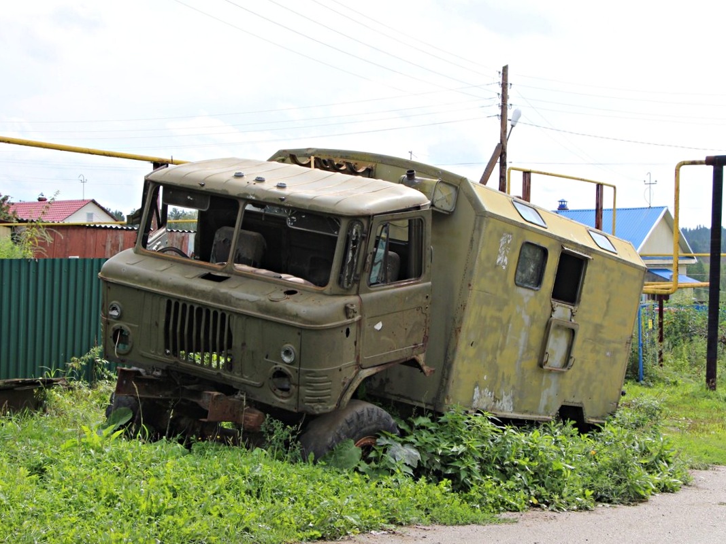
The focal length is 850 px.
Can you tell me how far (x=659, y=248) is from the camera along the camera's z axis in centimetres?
4904

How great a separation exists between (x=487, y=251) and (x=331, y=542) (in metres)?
3.75

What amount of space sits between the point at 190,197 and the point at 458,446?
11.1ft

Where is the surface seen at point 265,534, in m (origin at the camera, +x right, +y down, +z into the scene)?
(-0.62, 1.67, 5.42)

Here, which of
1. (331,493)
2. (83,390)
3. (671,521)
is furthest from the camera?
(83,390)

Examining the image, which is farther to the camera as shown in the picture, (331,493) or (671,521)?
(671,521)

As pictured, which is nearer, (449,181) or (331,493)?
(331,493)

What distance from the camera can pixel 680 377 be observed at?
60.0 ft

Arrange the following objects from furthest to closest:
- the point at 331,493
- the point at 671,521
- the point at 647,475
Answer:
the point at 647,475 > the point at 671,521 > the point at 331,493

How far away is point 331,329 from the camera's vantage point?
268 inches

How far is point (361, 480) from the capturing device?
6.79 m

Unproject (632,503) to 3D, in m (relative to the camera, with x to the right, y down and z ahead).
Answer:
(2.68, 2.31, 8.50)

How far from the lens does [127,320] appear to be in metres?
7.51

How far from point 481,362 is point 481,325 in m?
0.40

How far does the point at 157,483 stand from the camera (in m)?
5.66

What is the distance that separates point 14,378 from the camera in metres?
10.9

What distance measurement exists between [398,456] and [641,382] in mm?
12016

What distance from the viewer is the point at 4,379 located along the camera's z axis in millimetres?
10763

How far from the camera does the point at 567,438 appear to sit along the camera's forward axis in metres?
9.55

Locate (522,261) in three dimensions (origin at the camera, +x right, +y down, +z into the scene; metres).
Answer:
(1.71, -0.11, 9.14)

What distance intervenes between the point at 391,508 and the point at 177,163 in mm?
6364

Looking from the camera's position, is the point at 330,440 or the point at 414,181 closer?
the point at 330,440

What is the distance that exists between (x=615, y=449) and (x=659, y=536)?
244 cm
